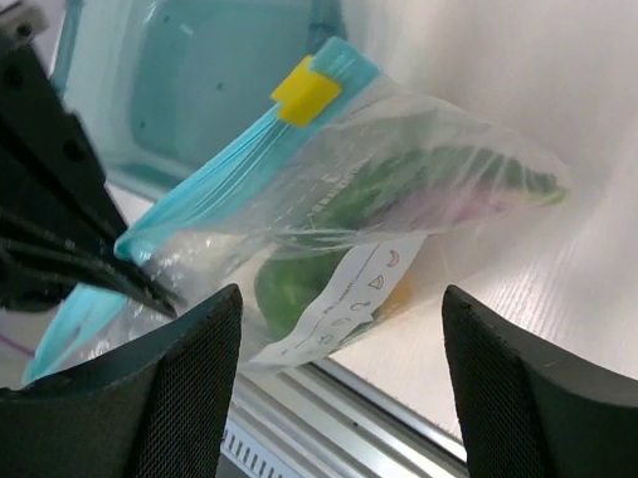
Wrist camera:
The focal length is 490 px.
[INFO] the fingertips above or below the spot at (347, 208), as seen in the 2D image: below
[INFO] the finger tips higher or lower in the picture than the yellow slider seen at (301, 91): lower
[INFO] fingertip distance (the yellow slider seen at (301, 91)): 0.07 m
